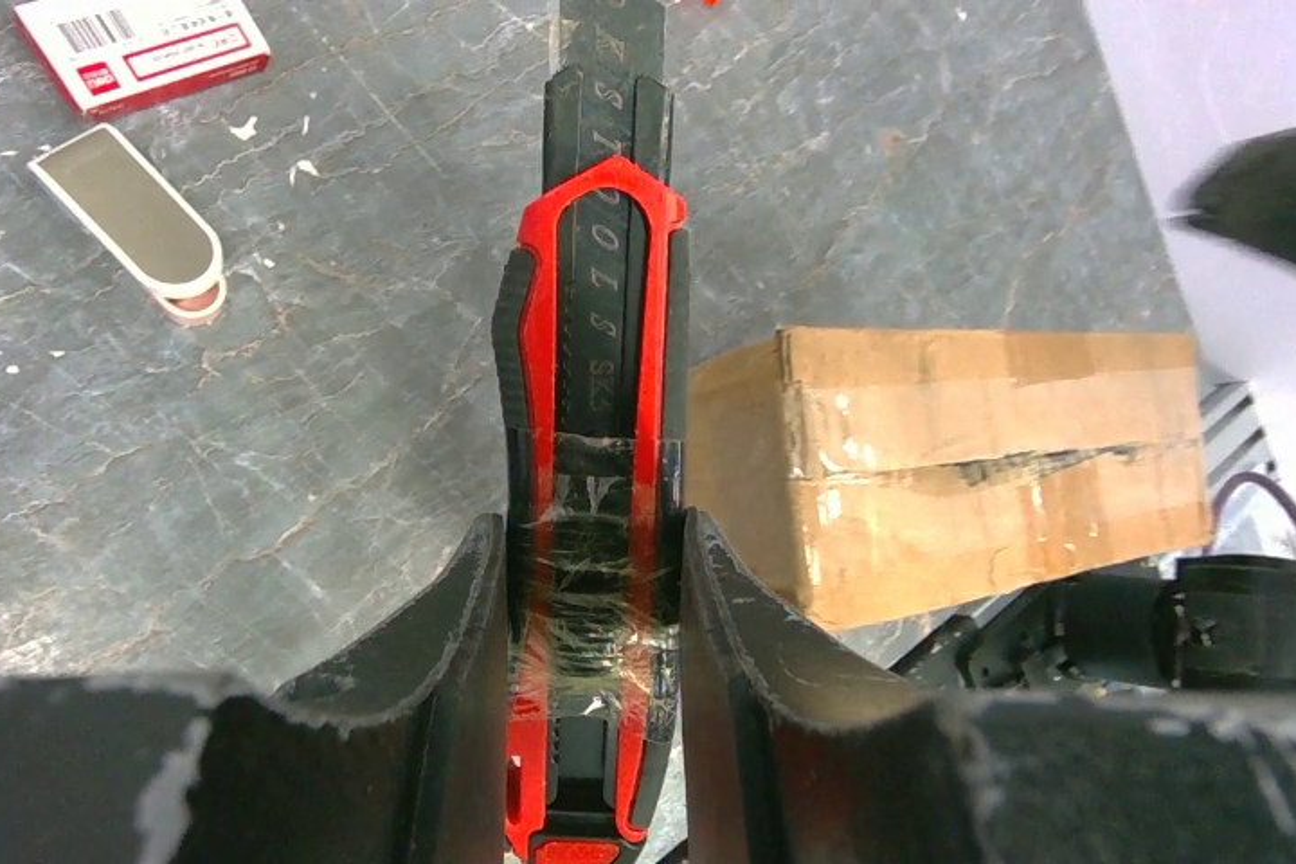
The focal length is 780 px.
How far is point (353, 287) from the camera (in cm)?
30.8
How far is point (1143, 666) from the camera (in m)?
0.423
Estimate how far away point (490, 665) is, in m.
0.081
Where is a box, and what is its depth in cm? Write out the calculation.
Location: (933, 468)
Edges: (948, 332), (948, 605)
Apparent size = 605 − 332 = 273 px
Physical size ≈ 7.6 cm
Depth = focal length × physical size / apparent size = 780 × 7.6 / 273 = 21.7 cm
